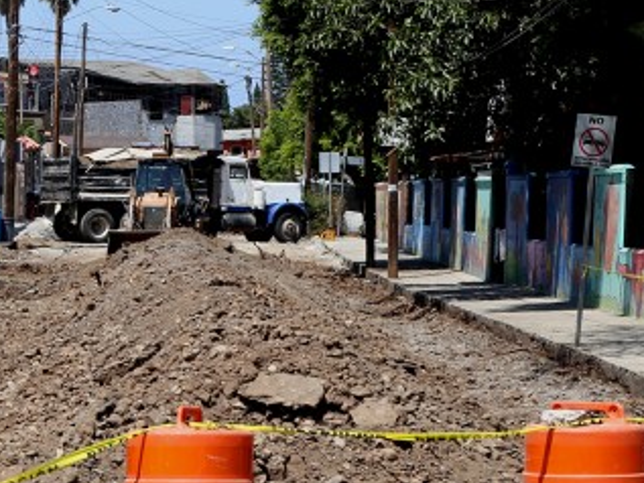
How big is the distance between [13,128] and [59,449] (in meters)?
49.8

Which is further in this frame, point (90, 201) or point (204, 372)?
point (90, 201)

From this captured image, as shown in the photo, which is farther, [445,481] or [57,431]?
[57,431]

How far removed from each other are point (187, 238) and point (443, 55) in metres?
12.5

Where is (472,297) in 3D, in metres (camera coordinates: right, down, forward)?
(2.71, 1.01, 35.64)

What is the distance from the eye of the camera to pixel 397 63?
3342 cm

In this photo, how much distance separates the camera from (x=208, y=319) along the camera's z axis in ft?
59.8

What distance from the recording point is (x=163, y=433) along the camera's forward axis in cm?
636

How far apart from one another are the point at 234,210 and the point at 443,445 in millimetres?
52417

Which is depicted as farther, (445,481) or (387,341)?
(387,341)

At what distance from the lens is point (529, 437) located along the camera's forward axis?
6958mm

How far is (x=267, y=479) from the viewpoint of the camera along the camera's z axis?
10.8m

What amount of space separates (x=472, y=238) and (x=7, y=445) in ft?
104

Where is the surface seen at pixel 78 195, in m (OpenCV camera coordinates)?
(-7.86, -1.47, 62.50)

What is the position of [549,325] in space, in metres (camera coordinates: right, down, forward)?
(3.21, 1.19, 27.98)

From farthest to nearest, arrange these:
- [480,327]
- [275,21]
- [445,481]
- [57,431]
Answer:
[275,21] > [480,327] > [57,431] > [445,481]

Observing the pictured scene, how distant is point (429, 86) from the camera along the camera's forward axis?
32.3 metres

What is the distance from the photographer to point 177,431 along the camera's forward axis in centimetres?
638

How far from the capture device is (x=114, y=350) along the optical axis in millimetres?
19922

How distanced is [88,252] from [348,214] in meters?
20.3

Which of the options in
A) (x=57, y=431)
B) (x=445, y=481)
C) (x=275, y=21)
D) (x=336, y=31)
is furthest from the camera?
(x=275, y=21)

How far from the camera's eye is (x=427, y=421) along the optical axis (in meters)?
14.1

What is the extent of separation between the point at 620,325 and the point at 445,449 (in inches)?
608
